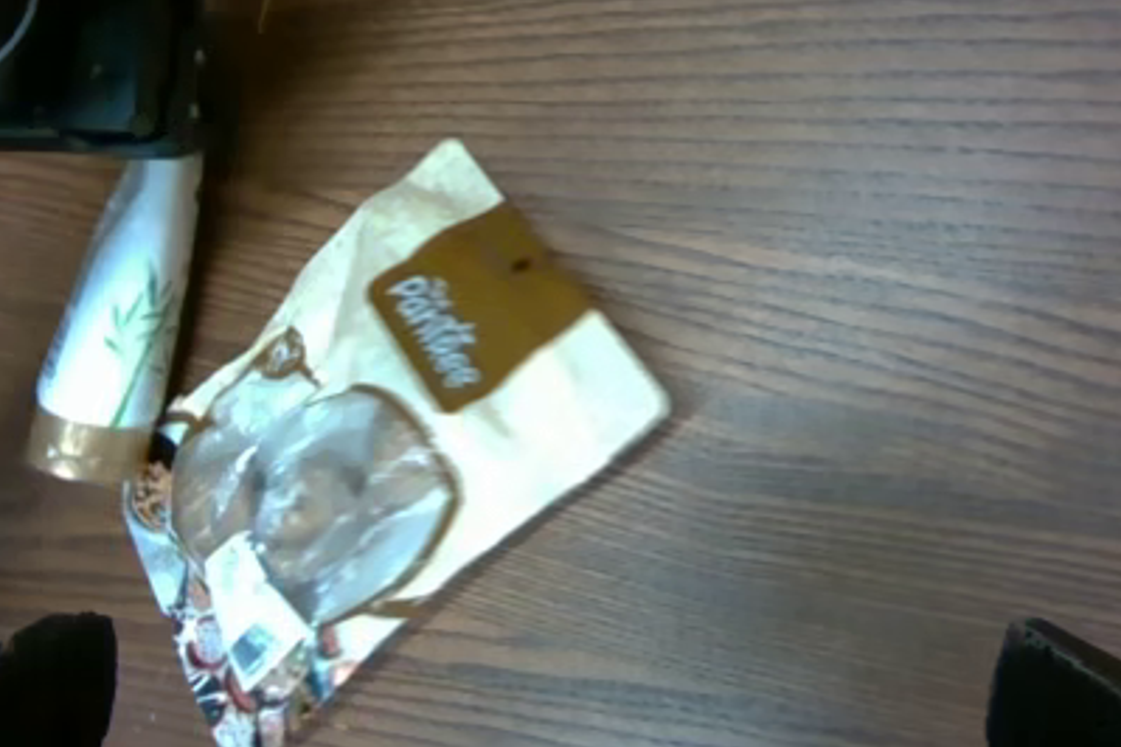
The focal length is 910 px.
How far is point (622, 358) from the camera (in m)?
0.347
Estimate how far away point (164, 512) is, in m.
0.393
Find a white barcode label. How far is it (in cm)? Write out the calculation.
Location: (262, 627)
Endpoints: (209, 557), (278, 660)
Apparent size = √((278 - 209)² + (660 - 557)²) = 124 px
Physical size ≈ 5.1 cm
Depth = focal length × physical size / apparent size = 910 × 5.1 / 124 = 37.4 cm
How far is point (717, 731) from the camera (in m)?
0.335
